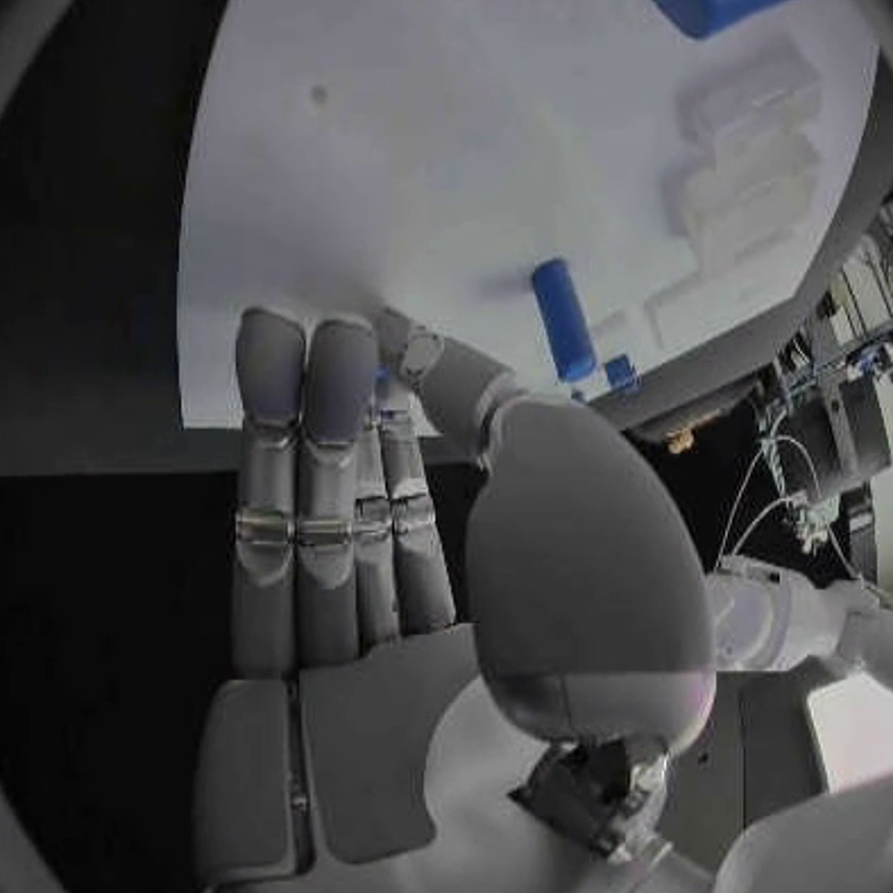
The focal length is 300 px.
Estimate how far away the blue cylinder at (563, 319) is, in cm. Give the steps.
Actual span ≈ 4.1 cm
Edges: (548, 262), (579, 378)
Span in the image = √((579 - 548)² + (378 - 262)²) = 120 px
Depth = focal length × actual span / span in the image = 300 × 4.1 / 120 = 10.2 cm
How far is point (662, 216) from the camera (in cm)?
10.6
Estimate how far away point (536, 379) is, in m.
0.250
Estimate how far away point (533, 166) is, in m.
0.081
